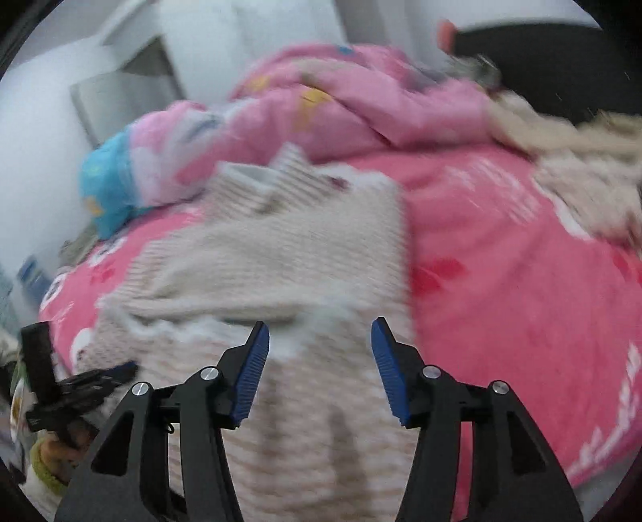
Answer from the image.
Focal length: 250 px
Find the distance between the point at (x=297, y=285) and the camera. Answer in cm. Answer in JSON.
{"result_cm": 20.0}
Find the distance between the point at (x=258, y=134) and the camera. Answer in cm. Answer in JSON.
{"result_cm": 45.4}
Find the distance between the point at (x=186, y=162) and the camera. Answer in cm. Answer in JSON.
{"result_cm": 48.2}
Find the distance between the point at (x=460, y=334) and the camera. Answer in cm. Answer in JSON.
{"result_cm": 15.3}
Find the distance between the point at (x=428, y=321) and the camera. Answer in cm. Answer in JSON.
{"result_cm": 17.1}
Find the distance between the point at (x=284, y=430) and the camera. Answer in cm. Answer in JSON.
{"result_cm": 12.4}
